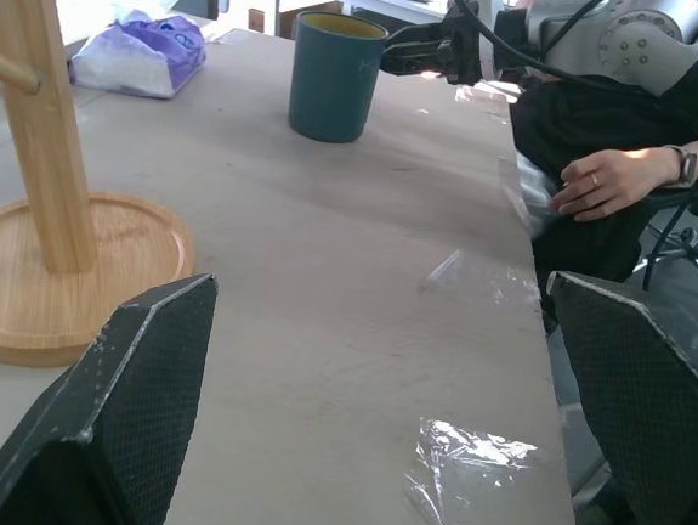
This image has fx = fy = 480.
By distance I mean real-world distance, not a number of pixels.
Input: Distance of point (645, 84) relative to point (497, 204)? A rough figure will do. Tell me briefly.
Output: Straight line: 0.13 meters.
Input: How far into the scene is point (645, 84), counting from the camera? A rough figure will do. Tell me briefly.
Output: 0.34 meters or so.
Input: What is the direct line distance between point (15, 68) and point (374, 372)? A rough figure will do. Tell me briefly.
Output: approx 0.19 meters
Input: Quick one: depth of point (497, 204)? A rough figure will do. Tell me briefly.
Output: Around 0.40 meters.
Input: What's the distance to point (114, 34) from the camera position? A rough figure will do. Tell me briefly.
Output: 0.40 meters, roughly.
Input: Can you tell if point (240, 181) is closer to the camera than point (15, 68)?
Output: No
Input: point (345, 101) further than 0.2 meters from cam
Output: Yes
